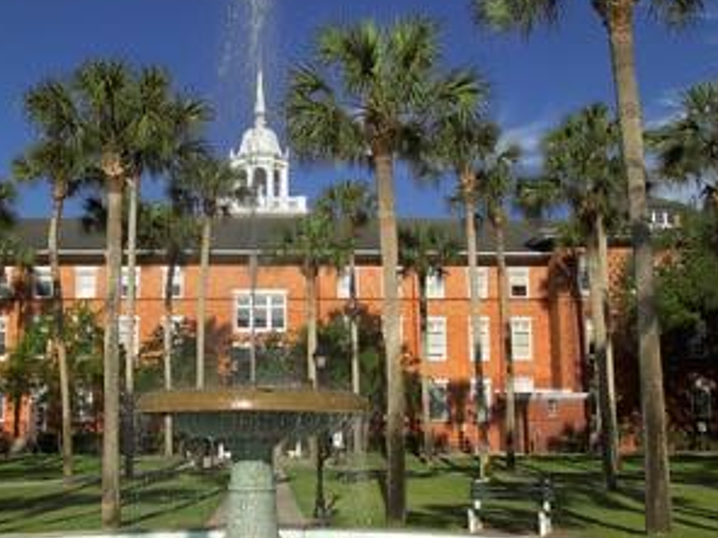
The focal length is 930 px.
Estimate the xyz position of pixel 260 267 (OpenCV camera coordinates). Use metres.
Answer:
(-5.70, -0.06, 53.39)

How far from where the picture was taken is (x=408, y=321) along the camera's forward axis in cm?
5364

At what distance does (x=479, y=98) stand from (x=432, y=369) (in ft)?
116

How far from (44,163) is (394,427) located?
1190 centimetres

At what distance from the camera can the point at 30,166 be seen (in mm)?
31385

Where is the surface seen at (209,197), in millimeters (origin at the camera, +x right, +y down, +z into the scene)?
(-6282, -2992, 38762)

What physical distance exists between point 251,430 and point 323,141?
1225 centimetres

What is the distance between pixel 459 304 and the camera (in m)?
54.8

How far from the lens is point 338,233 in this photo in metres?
46.6

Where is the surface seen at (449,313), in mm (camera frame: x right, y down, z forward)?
(5132, 2613, 54764)

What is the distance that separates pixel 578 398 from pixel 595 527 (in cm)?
3432

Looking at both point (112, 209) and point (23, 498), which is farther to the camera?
point (23, 498)

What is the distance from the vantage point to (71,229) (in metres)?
55.7

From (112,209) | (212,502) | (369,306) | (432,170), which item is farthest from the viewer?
(369,306)

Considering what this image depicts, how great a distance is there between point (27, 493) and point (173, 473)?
7607 mm

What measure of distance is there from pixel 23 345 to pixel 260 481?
1430 inches

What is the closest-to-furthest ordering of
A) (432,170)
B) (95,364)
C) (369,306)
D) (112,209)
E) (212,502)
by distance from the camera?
(112,209) → (212,502) → (432,170) → (95,364) → (369,306)

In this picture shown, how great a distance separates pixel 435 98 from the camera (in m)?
19.5

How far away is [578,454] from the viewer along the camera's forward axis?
49872mm

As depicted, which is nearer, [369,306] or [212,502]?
[212,502]

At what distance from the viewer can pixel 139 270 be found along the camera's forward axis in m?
52.2

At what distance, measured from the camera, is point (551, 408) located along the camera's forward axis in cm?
5339

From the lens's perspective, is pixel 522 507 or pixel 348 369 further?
pixel 348 369
